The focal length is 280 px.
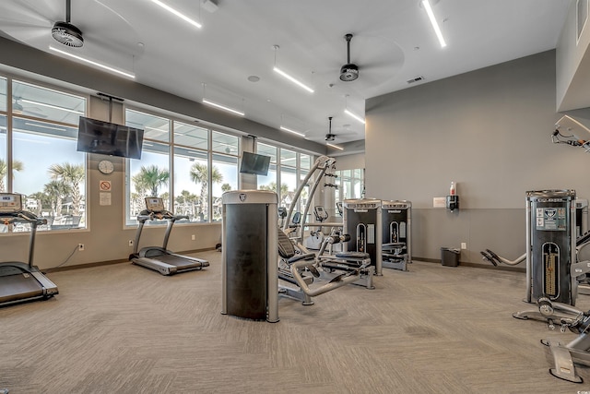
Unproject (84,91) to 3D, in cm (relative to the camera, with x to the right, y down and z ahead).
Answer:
(-425, -212, 567)

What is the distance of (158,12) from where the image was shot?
407 cm

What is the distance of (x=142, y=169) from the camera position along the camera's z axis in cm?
671

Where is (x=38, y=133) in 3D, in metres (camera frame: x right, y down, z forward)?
(-4.83, -1.20, 5.29)

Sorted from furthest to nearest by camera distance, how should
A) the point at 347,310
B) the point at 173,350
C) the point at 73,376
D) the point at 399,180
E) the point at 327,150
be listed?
the point at 327,150 > the point at 399,180 > the point at 347,310 > the point at 173,350 > the point at 73,376

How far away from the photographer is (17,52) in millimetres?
4727

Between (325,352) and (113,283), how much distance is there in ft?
12.6

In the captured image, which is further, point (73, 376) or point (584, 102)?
point (584, 102)

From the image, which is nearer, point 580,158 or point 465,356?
point 465,356

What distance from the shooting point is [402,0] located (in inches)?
154

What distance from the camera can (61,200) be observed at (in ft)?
18.2

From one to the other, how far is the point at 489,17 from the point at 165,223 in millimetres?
7635

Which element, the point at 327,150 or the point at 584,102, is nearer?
the point at 584,102

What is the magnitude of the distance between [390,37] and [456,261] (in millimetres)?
4493

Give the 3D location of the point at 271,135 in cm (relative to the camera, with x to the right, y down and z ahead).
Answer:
(-82, -215, 980)

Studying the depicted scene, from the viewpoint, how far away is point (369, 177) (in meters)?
7.25

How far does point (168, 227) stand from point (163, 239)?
769 millimetres

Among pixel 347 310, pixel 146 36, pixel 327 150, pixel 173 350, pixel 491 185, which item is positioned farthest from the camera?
pixel 327 150

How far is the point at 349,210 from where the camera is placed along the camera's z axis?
531 centimetres

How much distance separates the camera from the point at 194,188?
7871mm

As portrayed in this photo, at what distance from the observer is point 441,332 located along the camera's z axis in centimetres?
272

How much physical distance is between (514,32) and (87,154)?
823 centimetres

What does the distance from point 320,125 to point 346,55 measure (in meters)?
4.48
